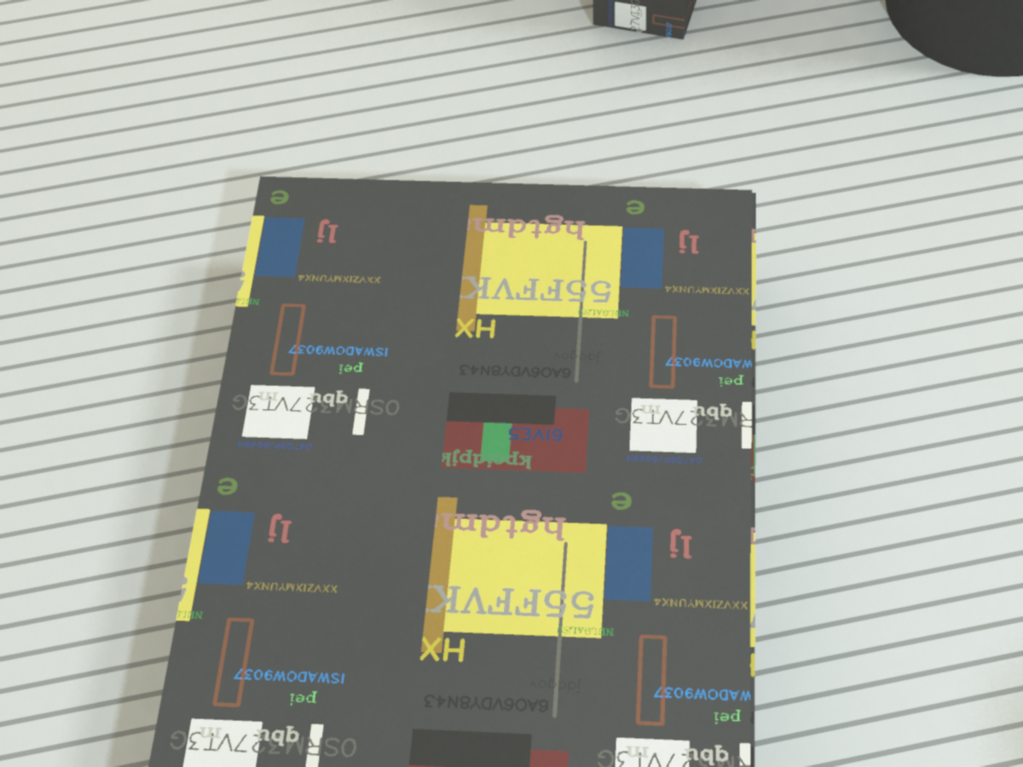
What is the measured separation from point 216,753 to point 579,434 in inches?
4.25

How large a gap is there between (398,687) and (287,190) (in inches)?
5.64

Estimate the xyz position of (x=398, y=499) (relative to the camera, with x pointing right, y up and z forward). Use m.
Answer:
(-0.025, -0.025, 0.488)

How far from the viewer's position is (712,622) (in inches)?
18.34

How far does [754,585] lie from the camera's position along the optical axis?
472 mm

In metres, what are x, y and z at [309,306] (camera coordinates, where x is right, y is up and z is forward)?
(-0.047, 0.018, 0.523)

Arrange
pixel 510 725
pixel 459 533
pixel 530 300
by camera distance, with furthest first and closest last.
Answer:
pixel 530 300
pixel 459 533
pixel 510 725

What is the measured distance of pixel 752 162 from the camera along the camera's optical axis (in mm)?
589

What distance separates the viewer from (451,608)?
47.0cm

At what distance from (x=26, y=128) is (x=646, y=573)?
0.234 metres

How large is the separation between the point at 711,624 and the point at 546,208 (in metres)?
0.123

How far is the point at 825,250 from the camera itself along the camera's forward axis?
1.868ft

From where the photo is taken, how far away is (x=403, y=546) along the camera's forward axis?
48.0 centimetres

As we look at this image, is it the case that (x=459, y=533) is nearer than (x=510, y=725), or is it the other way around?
(x=510, y=725)

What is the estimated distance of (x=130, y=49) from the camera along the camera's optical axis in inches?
24.56

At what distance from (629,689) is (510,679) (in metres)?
0.024

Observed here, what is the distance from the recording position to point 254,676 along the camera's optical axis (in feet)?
1.514

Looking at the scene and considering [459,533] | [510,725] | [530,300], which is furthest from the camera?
[530,300]

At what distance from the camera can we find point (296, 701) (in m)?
0.458

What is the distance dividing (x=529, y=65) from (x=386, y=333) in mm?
128

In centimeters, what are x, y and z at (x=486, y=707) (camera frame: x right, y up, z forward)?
(-0.5, -6.6, 45.5)

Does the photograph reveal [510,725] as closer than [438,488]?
Yes
